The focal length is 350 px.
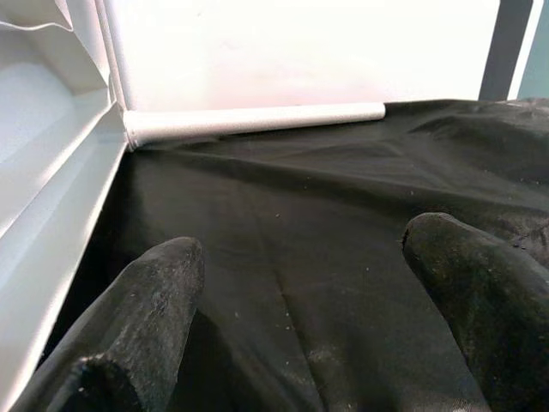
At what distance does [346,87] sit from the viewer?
670 mm

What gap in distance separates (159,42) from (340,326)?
21.05 inches

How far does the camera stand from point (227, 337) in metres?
0.173

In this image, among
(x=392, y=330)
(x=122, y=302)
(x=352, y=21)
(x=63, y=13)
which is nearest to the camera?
(x=122, y=302)

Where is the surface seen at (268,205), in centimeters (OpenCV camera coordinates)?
(-1.0, 0.1, 31.4)

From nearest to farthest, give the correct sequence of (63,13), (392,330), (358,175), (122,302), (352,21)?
1. (122,302)
2. (392,330)
3. (63,13)
4. (358,175)
5. (352,21)

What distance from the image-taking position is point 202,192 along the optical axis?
34.5 cm

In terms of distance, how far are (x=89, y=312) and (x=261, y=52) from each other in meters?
0.600

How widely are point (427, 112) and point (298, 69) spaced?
9.29 inches

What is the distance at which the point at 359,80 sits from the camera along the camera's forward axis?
26.55 inches

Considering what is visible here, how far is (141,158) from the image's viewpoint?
44.5 cm

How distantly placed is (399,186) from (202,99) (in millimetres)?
401

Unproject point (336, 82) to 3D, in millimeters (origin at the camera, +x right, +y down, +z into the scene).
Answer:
(109, -231, 660)

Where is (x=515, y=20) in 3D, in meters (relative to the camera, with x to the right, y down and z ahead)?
(0.520, -0.405, 0.762)

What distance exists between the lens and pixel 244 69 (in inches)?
23.49

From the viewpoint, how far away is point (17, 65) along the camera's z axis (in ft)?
0.733

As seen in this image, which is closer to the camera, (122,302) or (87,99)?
(122,302)

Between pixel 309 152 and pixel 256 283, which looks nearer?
pixel 256 283

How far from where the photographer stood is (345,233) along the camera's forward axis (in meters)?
0.268

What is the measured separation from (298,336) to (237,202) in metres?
0.172

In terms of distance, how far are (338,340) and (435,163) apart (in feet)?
0.889

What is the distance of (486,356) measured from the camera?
68 mm

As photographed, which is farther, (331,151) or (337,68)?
(337,68)
